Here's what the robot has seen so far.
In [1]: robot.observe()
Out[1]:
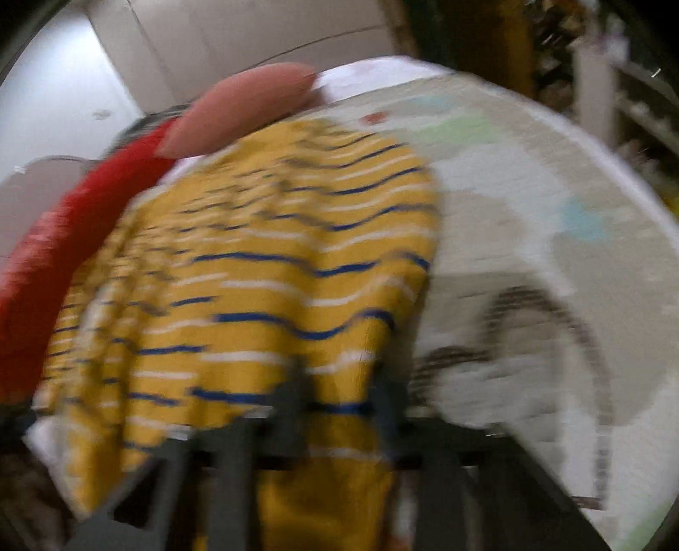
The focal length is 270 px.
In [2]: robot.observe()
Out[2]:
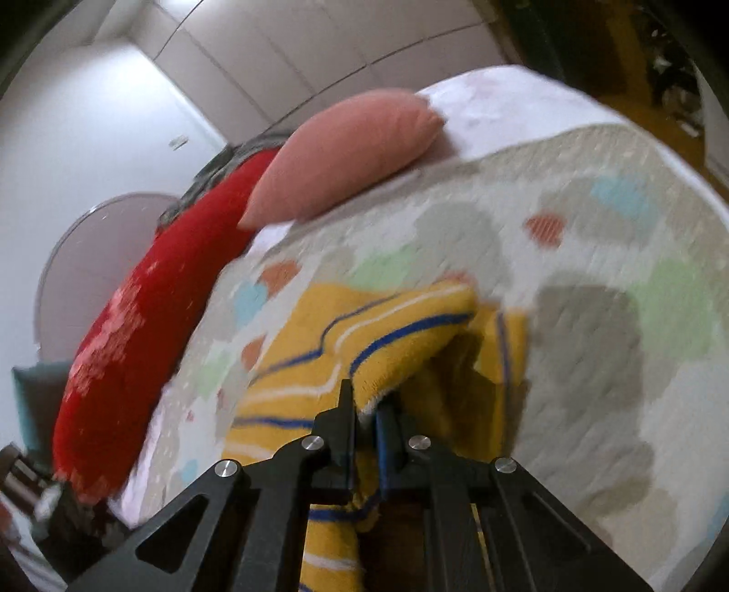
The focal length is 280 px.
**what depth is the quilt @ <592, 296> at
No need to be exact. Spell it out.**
Fifteen centimetres.

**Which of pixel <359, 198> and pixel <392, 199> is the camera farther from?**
Pixel <359, 198>.

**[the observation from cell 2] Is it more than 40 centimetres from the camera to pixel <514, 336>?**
Nope.

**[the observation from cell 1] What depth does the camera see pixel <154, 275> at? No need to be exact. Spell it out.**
Twenty-four centimetres.

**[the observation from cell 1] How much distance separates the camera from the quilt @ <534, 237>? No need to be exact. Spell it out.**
Thirteen centimetres.

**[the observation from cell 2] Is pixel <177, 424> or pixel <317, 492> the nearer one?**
Pixel <317, 492>.

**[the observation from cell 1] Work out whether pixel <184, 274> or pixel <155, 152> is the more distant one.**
Pixel <155, 152>.

